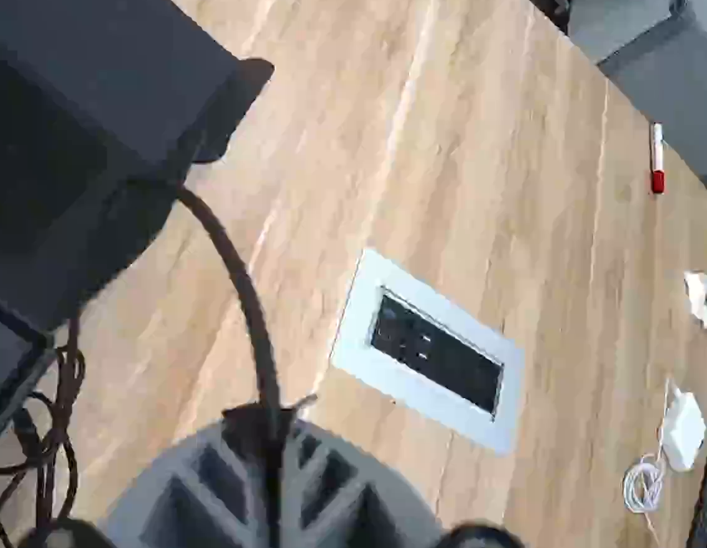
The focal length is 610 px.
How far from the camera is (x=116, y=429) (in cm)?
40.0

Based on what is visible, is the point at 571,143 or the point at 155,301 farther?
the point at 571,143

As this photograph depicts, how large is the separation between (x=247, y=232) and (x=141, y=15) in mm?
199

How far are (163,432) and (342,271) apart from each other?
215mm

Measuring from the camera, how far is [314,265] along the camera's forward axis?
1.750 ft

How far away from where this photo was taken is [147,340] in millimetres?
426

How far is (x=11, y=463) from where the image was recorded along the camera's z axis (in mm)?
354

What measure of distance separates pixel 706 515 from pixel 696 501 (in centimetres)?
3.0

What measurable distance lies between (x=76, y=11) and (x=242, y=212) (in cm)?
20.4

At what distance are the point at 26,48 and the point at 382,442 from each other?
433 mm

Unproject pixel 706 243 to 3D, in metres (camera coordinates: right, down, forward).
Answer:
(0.625, -0.051, 1.075)

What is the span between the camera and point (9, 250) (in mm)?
256

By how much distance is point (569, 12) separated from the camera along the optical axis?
2.24 meters

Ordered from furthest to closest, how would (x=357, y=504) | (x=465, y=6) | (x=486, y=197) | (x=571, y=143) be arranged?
(x=571, y=143)
(x=465, y=6)
(x=486, y=197)
(x=357, y=504)

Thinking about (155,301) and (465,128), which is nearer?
(155,301)

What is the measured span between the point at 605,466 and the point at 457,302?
0.31 metres

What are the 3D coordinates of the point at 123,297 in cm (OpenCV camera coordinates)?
(-16.4, 1.7, 42.0)

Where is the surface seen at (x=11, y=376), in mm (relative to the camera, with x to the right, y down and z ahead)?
(-145, 45, 239)

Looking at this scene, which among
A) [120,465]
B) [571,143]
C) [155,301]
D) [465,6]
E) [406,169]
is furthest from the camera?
[571,143]

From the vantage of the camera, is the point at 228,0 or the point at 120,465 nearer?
the point at 120,465

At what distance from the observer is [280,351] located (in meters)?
0.49

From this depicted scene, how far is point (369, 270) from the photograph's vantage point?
57.1cm

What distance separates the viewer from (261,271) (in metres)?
0.50
